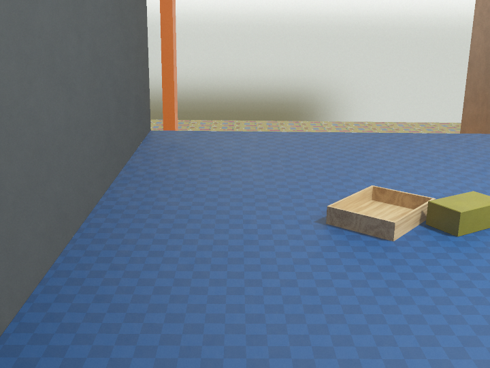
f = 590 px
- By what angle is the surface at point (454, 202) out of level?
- 0°.
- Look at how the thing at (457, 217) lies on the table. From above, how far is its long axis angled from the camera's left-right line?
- 32°.
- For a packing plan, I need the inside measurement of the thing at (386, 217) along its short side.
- 9.1 cm.
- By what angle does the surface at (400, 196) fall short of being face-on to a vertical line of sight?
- 90°.
